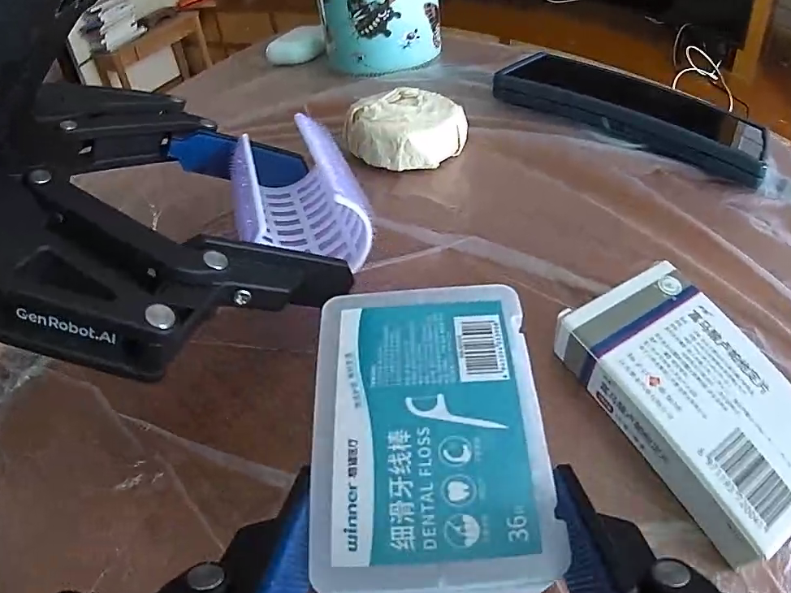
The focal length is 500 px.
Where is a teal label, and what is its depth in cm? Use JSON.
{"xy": [434, 430], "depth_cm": 10.9}
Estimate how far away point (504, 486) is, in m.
0.101
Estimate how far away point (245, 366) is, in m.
0.164
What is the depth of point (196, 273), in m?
0.111
